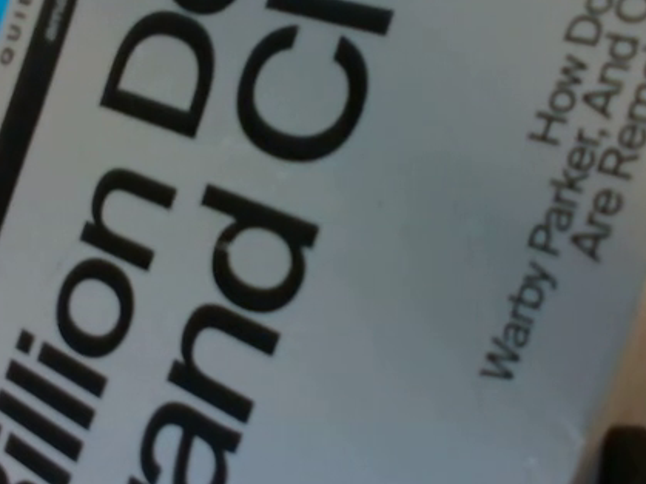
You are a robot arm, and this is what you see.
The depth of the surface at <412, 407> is 116 millimeters.
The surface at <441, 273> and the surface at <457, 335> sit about 8 millimeters from each other.
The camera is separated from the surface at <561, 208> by 110 millimeters.
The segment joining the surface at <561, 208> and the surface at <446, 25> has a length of 27 millimeters.
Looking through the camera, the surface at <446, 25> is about 117 millimeters away.
